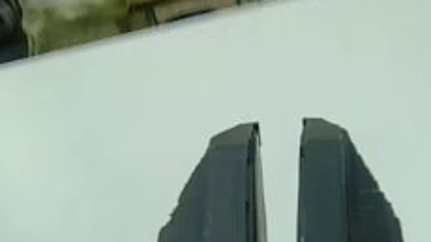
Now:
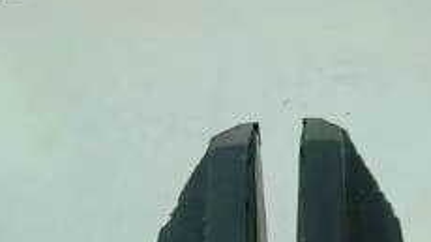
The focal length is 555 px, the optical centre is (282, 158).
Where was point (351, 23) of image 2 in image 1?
[371, 89]
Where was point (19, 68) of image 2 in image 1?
[48, 126]
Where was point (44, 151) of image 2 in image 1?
[69, 209]
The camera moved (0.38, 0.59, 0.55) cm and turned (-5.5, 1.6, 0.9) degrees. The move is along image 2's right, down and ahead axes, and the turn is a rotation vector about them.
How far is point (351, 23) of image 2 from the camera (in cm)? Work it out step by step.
Match in image 1: (371, 89)
Lens distortion: small
With the camera's turn undone = (371, 89) rotated by (5.5, -1.6, -0.9) degrees = (355, 33)
Shift in y = 33 − 23 = 10 px
Pixels from centre = 33 − 158 = -125 px
Depth = (focal length × move down − pixels from centre × move ahead) / shift = (555 × 0.59 − (-125) × 0.55) / 10 = (327.45 − (-68.75)) / 10 = 396.2 / 10 = 39.6 cm
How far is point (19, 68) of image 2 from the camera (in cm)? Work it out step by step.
Match in image 1: (48, 126)
Lens distortion: small
With the camera's turn undone = (48, 126) rotated by (5.5, -1.6, -0.9) degrees = (26, 75)
Shift in x = 26 − 19 = 7 px, too small to triangulate
Depth by eye ≈ 47.8 cm
